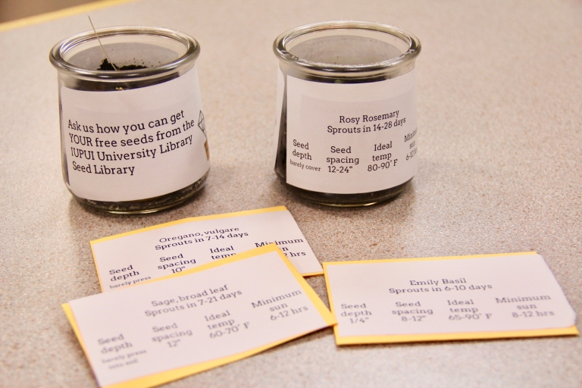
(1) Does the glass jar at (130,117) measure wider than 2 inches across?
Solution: yes
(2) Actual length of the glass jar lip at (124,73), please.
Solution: 2.6 inches
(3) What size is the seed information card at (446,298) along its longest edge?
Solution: 3.7 inches
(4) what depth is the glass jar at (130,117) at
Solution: 14.9 inches
